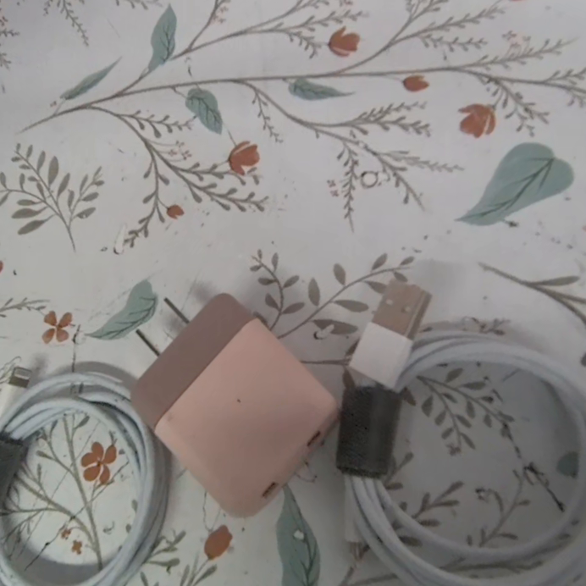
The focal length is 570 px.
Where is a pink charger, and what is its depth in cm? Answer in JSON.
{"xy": [230, 401], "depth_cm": 15.7}
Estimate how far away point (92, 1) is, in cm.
24.9
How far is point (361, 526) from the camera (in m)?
0.15
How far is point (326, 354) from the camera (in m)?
0.18
